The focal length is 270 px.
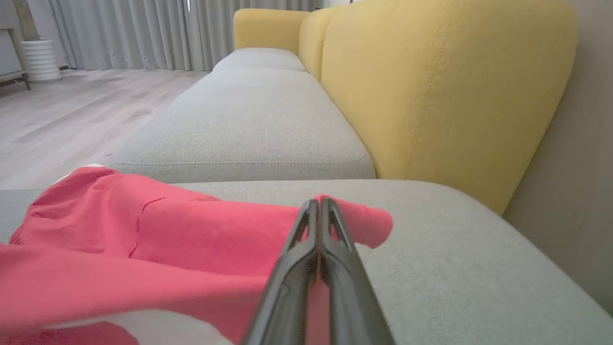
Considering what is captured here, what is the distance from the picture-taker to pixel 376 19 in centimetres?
69.5

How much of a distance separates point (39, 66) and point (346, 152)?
3230 mm

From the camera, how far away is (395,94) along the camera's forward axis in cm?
55.6

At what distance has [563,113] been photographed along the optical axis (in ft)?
1.649

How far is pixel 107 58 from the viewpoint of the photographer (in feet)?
10.370

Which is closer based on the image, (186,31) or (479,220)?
(479,220)

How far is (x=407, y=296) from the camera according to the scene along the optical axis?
225 mm

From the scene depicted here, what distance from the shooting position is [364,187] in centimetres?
41.3

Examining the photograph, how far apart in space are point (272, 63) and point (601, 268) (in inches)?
63.32

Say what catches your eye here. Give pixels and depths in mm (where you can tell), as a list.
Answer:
- garment (156,241)
- yellow backrest (431,76): 467 mm

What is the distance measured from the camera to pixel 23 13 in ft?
7.681

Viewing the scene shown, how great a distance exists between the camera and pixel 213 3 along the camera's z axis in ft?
10.017

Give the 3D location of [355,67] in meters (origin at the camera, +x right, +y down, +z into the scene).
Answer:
(0.150, -0.321, 0.841)

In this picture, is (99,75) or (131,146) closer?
(131,146)

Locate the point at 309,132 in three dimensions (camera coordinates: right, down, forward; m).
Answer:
(0.007, -0.090, 0.628)

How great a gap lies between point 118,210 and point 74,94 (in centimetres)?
271.4

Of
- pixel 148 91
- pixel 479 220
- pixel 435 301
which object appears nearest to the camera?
pixel 435 301

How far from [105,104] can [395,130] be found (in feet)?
7.230
